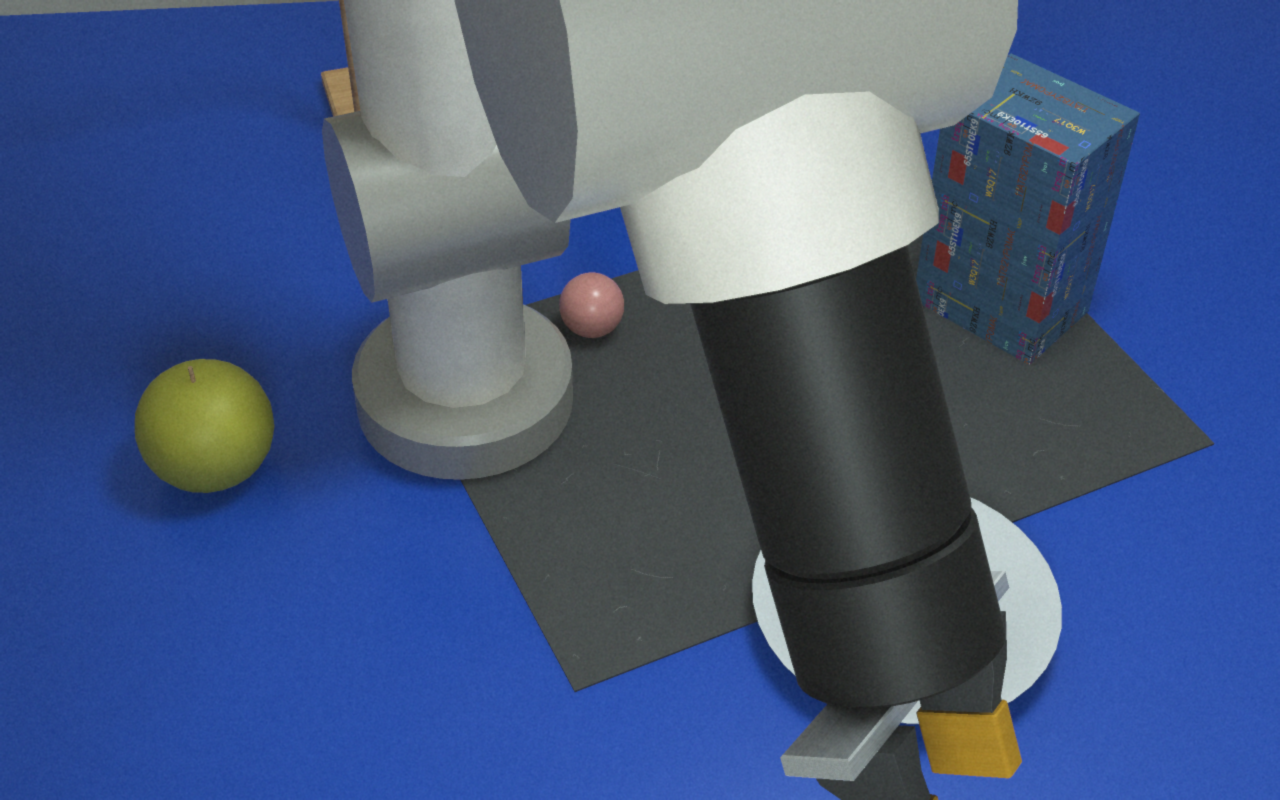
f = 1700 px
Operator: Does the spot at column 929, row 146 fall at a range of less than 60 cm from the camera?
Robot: nope
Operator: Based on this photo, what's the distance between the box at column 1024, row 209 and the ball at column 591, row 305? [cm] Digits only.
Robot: 25.8
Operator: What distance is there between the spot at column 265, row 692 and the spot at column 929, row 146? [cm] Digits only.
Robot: 60.6
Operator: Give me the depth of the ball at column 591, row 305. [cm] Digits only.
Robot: 101.8
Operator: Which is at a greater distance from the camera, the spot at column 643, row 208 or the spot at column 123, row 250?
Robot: spot at column 123, row 250
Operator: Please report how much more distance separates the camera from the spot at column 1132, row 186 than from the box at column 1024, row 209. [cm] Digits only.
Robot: 19.2
